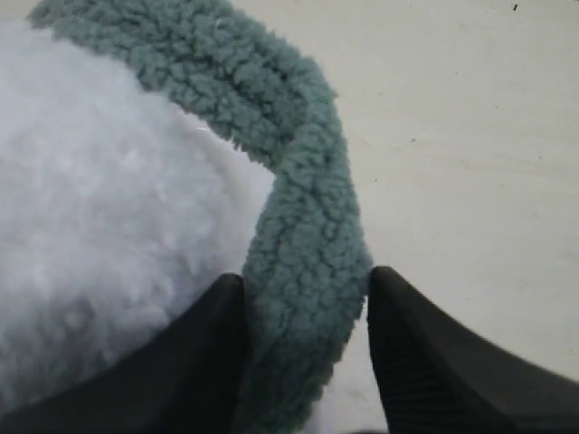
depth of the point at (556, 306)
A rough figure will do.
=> 29 centimetres
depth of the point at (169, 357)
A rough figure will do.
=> 8 centimetres
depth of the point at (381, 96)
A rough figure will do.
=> 33 centimetres
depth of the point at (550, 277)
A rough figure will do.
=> 29 centimetres
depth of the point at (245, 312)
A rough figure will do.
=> 12 centimetres
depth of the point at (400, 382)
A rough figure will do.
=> 9 centimetres
